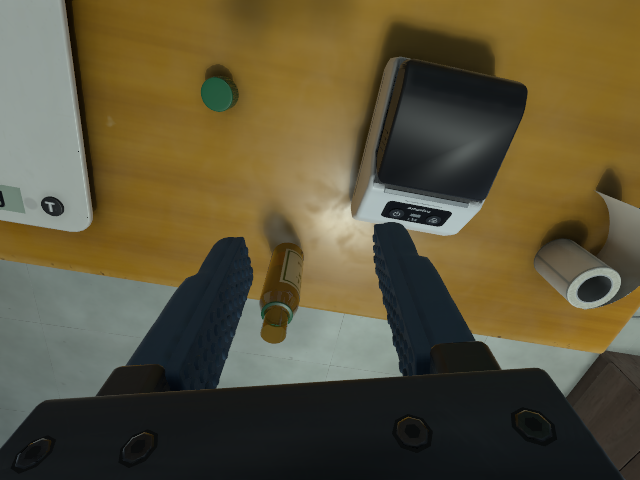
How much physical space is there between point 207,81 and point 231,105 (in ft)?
0.074

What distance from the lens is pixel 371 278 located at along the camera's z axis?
34.3 cm

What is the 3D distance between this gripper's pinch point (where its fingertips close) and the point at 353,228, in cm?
20.0

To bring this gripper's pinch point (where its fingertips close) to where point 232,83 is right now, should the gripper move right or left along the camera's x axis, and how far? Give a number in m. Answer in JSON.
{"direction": "left", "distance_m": 0.063}

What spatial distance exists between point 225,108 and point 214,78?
21 millimetres

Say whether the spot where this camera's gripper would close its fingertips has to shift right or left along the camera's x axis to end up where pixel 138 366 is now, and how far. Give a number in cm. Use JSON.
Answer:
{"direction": "left", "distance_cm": 3.2}

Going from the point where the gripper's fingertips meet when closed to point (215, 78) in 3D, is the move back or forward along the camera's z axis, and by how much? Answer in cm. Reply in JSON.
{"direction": "forward", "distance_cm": 12.1}

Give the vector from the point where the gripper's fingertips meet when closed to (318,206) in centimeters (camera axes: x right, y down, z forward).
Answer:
(0.2, -3.5, 18.6)

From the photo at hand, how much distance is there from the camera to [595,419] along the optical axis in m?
1.351

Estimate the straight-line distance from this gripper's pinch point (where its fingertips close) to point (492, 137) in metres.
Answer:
0.162

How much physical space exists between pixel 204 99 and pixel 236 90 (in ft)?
0.085

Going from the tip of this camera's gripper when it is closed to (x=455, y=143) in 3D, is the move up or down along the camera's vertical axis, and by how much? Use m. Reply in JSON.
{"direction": "up", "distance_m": 0.066}

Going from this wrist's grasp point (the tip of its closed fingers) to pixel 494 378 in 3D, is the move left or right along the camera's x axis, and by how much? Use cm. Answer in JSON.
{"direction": "right", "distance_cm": 2.8}

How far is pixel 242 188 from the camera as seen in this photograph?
30.0 cm

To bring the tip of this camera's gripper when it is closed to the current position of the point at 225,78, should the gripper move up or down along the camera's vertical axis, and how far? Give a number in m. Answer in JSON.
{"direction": "up", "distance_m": 0.125}

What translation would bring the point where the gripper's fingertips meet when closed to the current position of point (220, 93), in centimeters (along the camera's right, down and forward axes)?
(-7.0, -11.2, 12.5)

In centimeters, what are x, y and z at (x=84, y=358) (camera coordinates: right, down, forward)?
(-102.2, 51.4, 145.7)

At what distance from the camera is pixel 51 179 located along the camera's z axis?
0.280 meters

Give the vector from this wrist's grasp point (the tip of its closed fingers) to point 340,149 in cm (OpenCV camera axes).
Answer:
(2.0, -8.1, 16.3)

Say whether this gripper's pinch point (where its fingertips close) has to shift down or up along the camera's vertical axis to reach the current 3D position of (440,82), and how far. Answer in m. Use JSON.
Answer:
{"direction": "up", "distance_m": 0.099}
